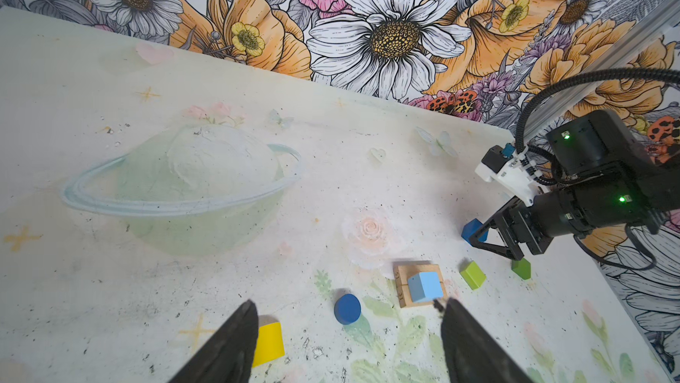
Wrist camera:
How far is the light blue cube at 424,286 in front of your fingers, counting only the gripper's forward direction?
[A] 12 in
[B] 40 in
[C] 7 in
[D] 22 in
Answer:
[C] 7 in
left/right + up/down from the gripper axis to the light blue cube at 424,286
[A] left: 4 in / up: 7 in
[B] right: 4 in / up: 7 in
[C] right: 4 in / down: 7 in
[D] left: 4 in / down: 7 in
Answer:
[C] right: 4 in / down: 7 in
